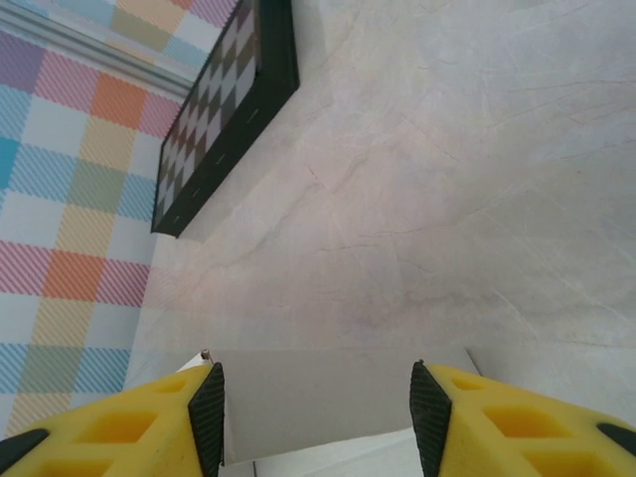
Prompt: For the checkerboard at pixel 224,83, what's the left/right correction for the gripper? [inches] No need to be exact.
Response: The left/right gap between the gripper fingers and the checkerboard at pixel 224,83 measures 4 inches to the left.

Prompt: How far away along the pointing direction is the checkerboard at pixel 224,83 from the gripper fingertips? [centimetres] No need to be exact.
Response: The gripper's remaining advance to be level with the checkerboard at pixel 224,83 is 42 centimetres.

